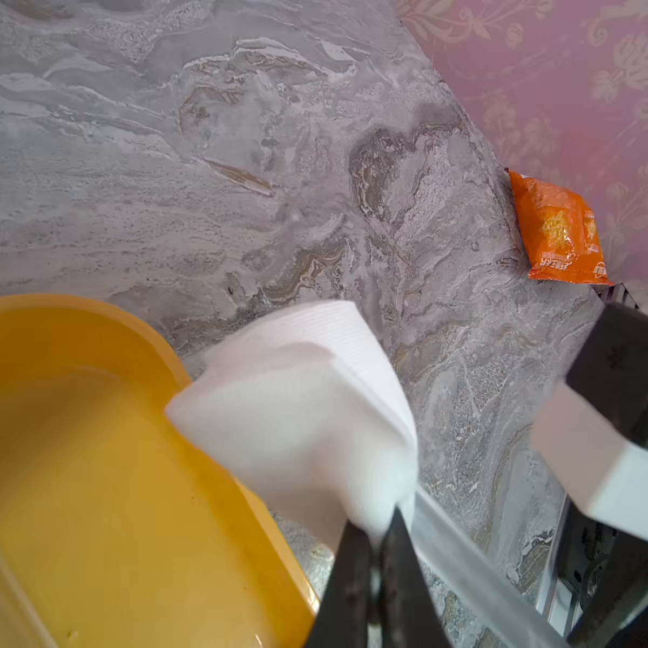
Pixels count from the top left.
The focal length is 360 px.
Tell me whether the yellow plastic tray located at x=18, y=390 sits left of the fingers. Answer yes or no.
Yes
How far does the hand need to go straight ahead to be even with the yellow plastic tray located at x=18, y=390? Answer in a sentence.
Counting only the direction the gripper points, the yellow plastic tray located at x=18, y=390 is ahead of the jaw tips by 2.7 inches.
